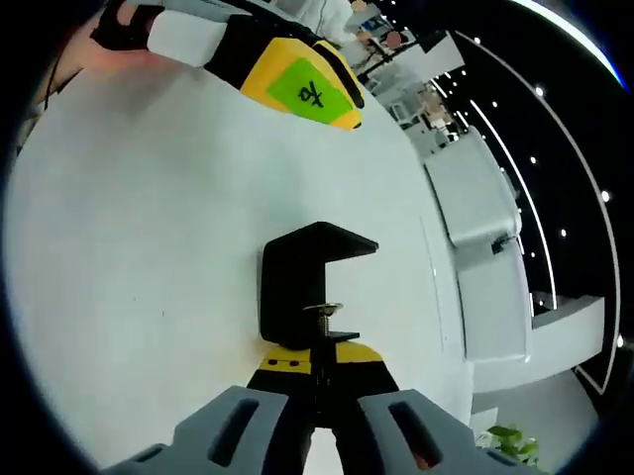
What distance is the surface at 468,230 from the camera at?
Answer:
58.4 centimeters
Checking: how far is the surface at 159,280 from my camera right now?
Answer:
7.6 centimeters
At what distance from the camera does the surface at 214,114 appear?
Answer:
12.3 centimeters
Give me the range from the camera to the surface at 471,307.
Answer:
53.6 centimeters
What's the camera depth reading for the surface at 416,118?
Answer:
250.8 centimeters
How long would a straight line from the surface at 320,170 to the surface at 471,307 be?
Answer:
65.0 centimeters
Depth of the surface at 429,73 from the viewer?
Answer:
249.2 centimeters
